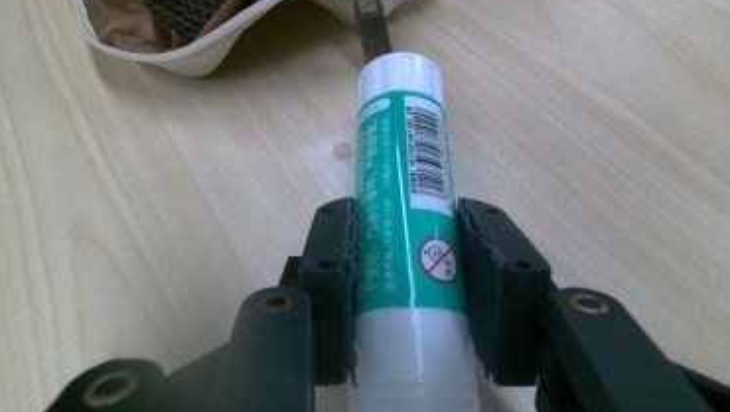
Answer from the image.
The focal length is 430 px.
How far from the camera would you say the glue stick at (405, 217) is? (in cm) Just the number. -> 8.9
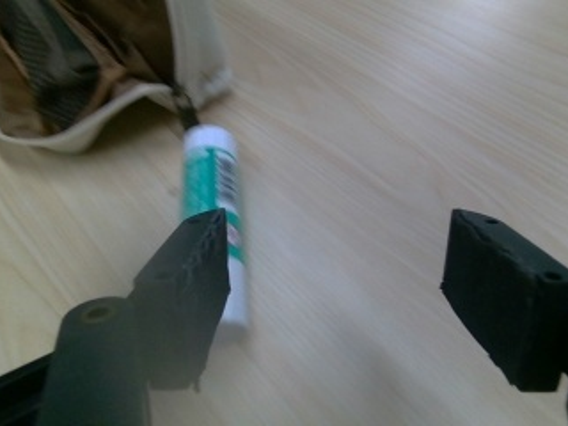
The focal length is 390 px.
How far from the camera would you say point (180, 329) is? (in cm) Just the number. -> 7.0
